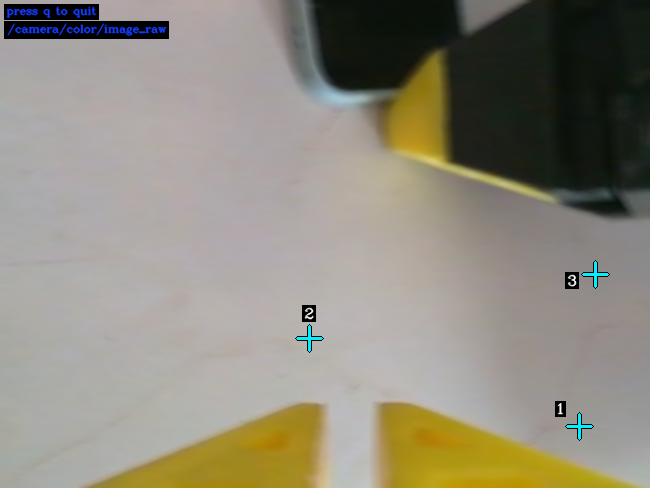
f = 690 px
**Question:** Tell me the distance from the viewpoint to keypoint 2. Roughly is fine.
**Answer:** ~22cm.

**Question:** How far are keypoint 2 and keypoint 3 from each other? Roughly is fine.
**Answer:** ~16cm.

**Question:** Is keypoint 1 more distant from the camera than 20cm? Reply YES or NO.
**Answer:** YES.

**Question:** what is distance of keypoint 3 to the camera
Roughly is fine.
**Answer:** ~31cm.

